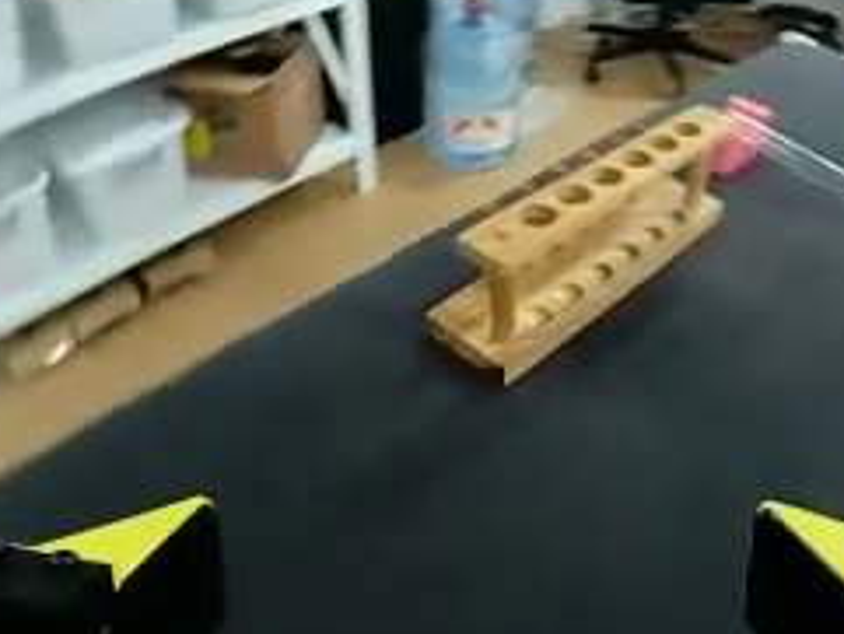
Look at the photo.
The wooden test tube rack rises 0.086 metres from the table.
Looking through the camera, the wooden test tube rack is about 0.469 metres away.
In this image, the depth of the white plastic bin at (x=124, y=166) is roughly 1.434 metres.
